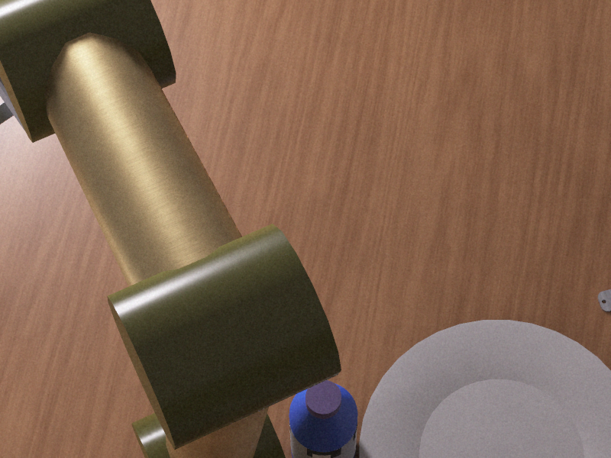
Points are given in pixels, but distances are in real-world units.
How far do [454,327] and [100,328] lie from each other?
1.089ft

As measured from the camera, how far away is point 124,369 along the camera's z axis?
1.601m

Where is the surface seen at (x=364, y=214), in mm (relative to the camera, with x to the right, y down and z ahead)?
(57, -14, 1664)

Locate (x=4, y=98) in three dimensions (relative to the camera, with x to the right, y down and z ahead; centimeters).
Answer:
(-21.8, -9.5, 124.4)

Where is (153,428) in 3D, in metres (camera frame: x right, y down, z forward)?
(-0.118, 0.155, 1.337)

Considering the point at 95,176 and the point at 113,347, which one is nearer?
the point at 95,176

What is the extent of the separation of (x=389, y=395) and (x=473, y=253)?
17.0cm

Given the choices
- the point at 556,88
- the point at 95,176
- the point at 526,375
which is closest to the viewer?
the point at 95,176

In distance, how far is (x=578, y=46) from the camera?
1.738 meters

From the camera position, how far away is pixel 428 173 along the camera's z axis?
1.681 meters

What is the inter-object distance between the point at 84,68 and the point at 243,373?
0.761ft

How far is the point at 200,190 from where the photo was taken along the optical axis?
95.6 centimetres

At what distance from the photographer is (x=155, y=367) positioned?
2.872ft

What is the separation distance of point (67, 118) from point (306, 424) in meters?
0.521

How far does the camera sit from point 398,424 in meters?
1.566

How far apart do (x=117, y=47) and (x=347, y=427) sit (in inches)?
21.06

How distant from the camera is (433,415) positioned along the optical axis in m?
1.576

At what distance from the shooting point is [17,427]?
1579mm

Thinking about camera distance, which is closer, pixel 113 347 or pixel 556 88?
pixel 113 347

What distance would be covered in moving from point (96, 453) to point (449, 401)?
1.069ft

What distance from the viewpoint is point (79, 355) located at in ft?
5.273

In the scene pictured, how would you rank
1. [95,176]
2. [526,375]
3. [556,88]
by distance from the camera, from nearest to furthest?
[95,176], [526,375], [556,88]
